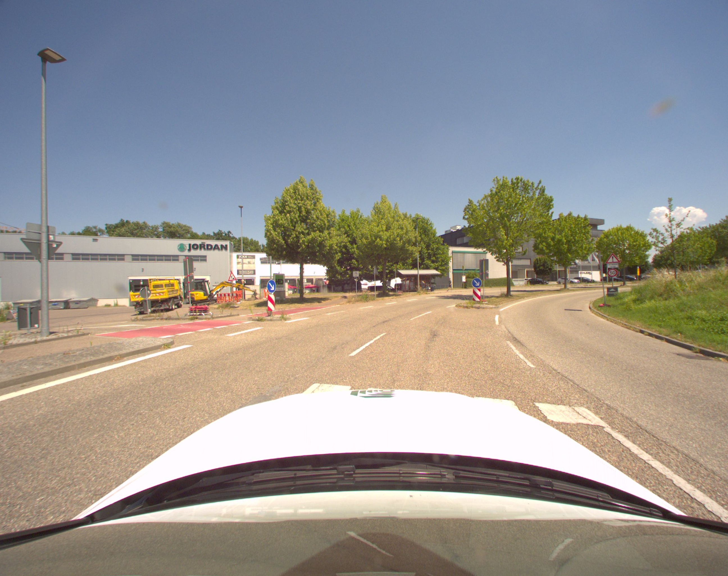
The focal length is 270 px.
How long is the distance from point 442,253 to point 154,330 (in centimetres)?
3578

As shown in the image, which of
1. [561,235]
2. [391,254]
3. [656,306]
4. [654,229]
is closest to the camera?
[656,306]

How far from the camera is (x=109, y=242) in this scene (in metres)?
44.2

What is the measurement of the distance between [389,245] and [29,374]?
20691mm

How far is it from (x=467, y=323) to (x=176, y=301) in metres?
26.5

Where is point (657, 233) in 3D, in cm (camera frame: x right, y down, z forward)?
(1344, -241, 1268)

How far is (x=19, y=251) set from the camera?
4047cm

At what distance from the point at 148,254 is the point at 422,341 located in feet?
181

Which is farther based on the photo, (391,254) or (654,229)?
(391,254)

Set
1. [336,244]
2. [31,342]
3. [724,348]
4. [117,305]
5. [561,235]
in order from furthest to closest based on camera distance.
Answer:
[117,305] → [561,235] → [336,244] → [31,342] → [724,348]

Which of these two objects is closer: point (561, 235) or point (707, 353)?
point (707, 353)

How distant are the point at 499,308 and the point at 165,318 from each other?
18.1 m

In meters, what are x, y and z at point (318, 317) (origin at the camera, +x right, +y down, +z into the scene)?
(-2.35, 1.43, 12.61)

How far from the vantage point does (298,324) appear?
1064cm

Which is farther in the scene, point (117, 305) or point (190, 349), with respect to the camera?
point (117, 305)

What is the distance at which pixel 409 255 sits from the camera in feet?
80.7

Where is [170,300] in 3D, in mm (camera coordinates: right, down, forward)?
(-17381, 1212, 23771)

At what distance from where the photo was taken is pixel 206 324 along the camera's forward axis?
1100 centimetres

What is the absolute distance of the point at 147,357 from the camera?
5825 millimetres

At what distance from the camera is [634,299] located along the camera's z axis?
1324cm

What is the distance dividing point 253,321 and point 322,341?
18.5 ft

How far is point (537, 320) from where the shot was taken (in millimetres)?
11186

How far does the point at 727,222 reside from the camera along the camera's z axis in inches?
1779
